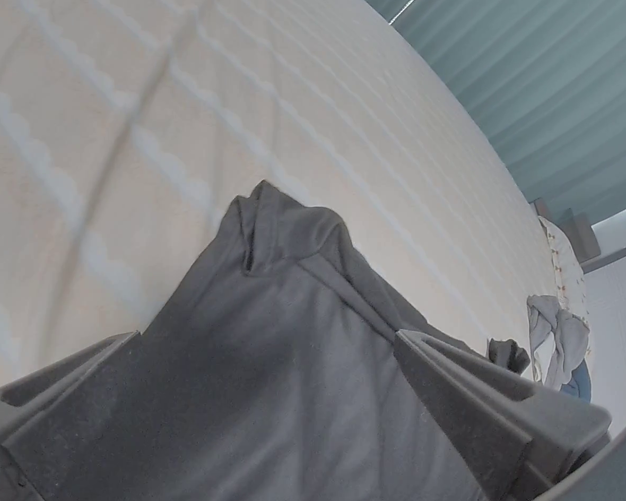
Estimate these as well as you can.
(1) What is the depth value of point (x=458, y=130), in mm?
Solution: 723 millimetres
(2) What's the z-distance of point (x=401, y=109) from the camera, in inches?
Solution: 18.6 inches
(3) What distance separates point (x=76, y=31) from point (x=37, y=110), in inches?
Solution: 4.1 inches
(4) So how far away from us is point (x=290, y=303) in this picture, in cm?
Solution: 19.0 centimetres
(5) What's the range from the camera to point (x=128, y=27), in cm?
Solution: 16.7 centimetres
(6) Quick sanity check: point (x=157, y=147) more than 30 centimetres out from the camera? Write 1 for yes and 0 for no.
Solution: 0
